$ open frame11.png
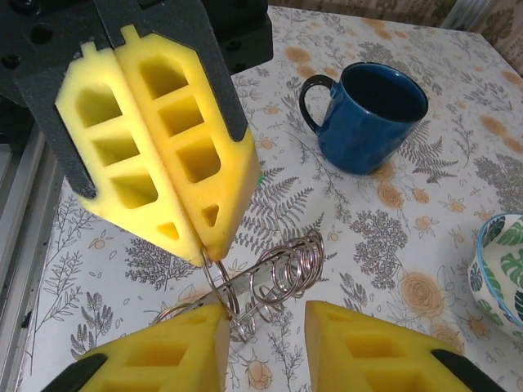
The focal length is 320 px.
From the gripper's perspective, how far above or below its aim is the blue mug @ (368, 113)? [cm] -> 1.9 centimeters up
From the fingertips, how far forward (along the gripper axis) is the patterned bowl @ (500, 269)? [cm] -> about 17.4 centimeters
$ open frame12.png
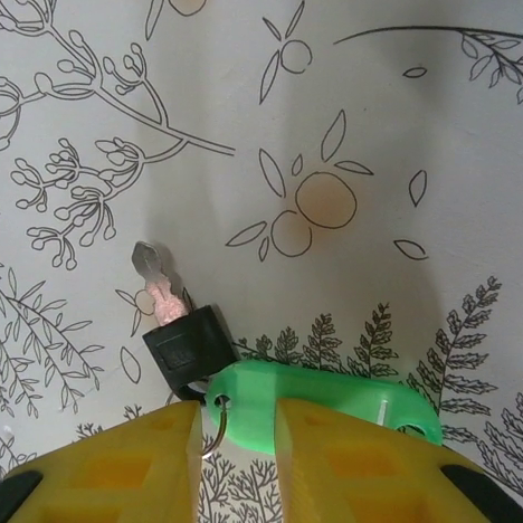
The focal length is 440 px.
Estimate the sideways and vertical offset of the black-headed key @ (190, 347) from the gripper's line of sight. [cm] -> 1.1 centimeters to the left / 1.1 centimeters up
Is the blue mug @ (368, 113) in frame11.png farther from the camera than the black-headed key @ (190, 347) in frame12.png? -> yes
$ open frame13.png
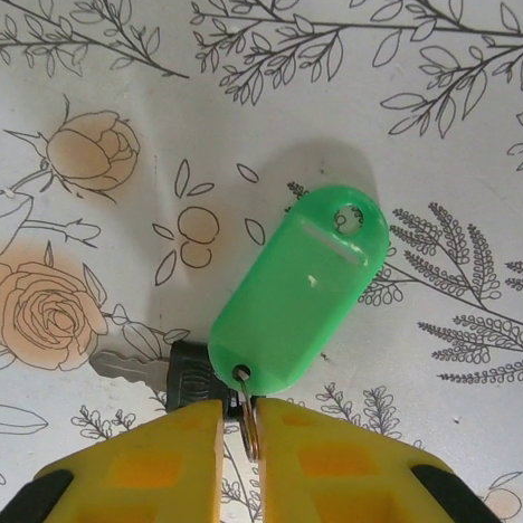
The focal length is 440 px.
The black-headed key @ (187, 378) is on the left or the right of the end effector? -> left
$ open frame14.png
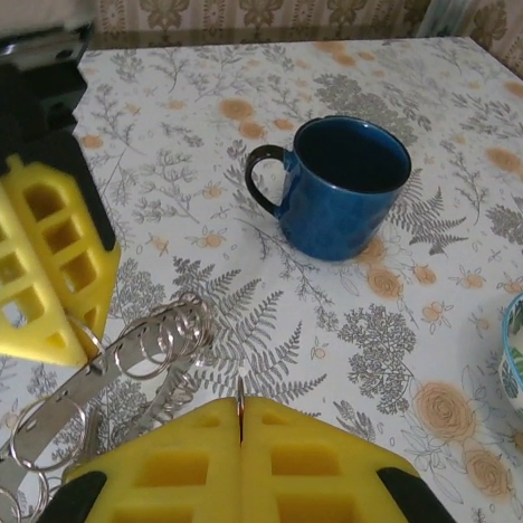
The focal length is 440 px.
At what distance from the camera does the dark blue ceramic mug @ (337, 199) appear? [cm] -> about 30.2 centimeters
